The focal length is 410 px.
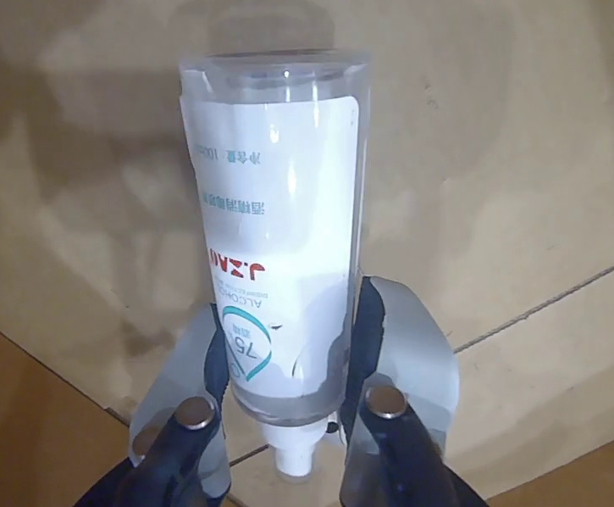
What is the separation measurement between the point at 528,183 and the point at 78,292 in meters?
0.15

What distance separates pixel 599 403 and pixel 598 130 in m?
0.13

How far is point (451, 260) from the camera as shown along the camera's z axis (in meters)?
0.14

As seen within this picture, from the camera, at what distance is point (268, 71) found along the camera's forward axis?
3.06 inches

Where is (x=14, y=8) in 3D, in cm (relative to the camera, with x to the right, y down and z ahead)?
(-6.8, -5.6, 9.6)

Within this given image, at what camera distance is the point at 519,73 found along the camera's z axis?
11.8cm

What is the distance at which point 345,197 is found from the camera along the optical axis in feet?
0.30

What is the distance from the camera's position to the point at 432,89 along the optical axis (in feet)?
0.38

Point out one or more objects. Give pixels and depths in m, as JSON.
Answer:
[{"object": "white printed label", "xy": [277, 180], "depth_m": 0.084}]

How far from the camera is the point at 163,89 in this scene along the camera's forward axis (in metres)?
0.11

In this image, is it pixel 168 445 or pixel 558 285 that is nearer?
pixel 168 445

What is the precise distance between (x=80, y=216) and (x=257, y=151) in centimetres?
6.7

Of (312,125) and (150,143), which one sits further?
(150,143)

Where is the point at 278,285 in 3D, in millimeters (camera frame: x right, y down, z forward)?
(-8, 8, 94)

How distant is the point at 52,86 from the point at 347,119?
75 millimetres

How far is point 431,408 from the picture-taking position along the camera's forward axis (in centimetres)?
9.0

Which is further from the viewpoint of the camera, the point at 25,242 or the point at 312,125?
the point at 25,242

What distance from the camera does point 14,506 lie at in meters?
0.10
